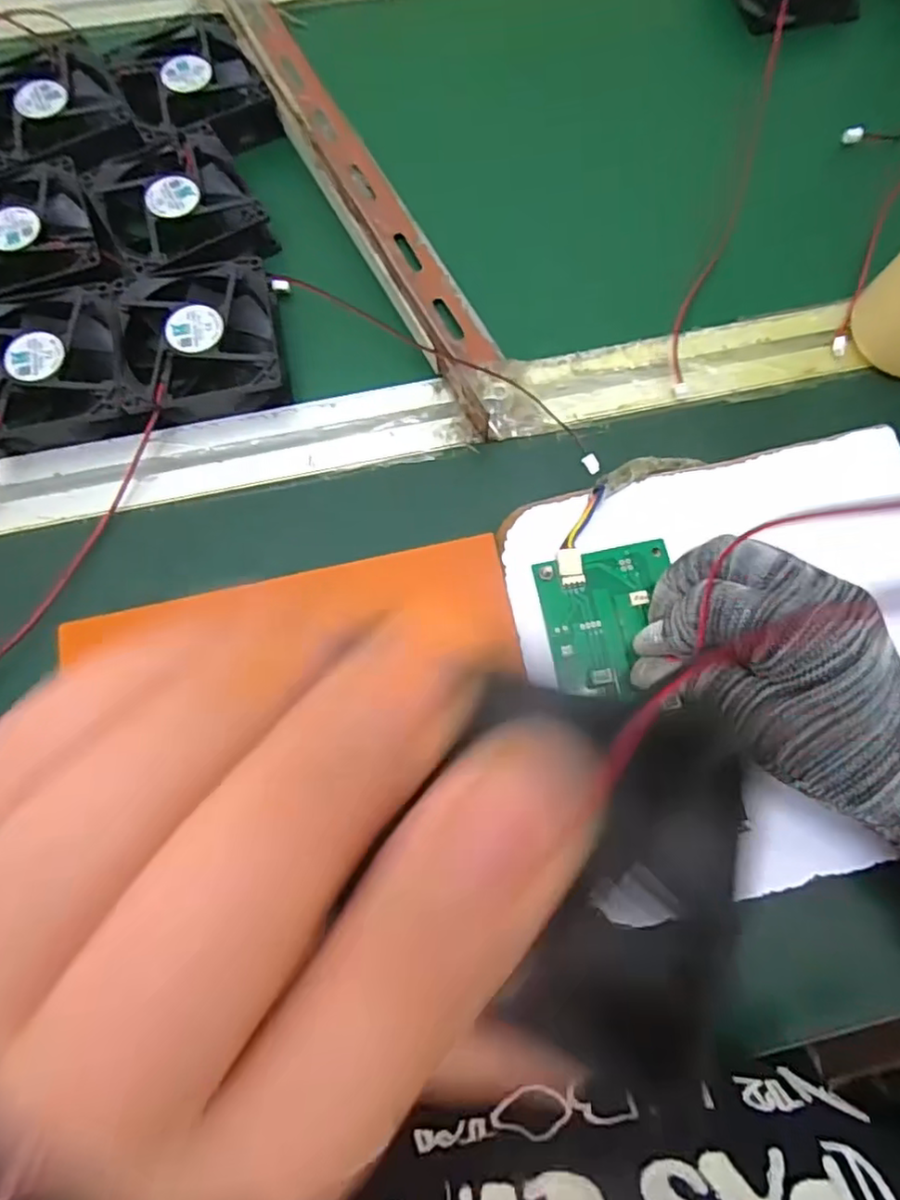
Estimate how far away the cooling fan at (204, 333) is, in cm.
33.5
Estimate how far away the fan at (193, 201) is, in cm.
35.5
